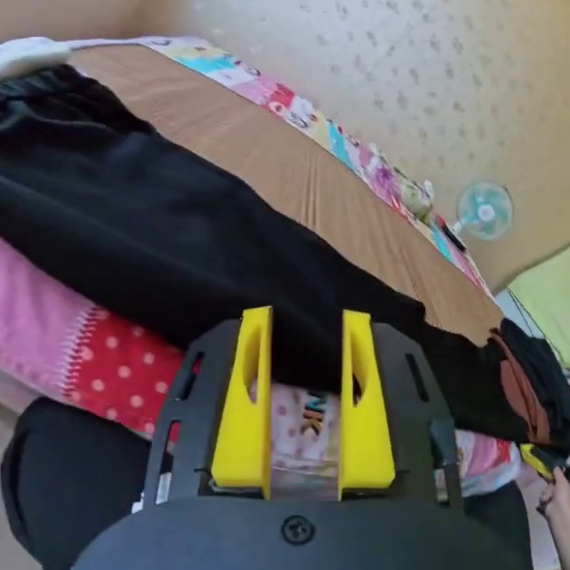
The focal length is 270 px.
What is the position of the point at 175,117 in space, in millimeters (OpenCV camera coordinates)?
(-211, -319, 449)

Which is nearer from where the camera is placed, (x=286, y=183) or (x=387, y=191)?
(x=286, y=183)

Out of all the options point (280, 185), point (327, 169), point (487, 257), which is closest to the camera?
point (280, 185)

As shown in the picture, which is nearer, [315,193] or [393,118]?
[315,193]

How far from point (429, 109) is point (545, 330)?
176.5cm

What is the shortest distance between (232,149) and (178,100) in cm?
21.0

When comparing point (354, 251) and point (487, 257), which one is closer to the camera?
point (354, 251)

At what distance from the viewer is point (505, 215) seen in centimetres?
125.0

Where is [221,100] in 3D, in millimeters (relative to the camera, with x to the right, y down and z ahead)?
(-181, -503, 647)

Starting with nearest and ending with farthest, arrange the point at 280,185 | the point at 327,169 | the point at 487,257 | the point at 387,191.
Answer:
the point at 280,185, the point at 327,169, the point at 387,191, the point at 487,257

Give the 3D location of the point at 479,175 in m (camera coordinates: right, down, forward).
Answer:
(1.244, -0.760, 1.435)

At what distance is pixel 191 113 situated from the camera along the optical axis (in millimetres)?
494

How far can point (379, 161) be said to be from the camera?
46.13 inches

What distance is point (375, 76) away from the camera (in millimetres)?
1211

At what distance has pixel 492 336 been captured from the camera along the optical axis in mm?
654

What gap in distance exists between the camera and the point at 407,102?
1.267 meters

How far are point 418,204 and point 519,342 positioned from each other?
2.564 feet

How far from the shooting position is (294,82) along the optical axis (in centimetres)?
129.6

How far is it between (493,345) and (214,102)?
39.67 inches

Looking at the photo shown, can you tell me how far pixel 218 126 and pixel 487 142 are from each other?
168.1cm

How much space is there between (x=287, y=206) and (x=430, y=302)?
0.408 m

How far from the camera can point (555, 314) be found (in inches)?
56.13

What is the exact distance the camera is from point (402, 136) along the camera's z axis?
55.16 inches
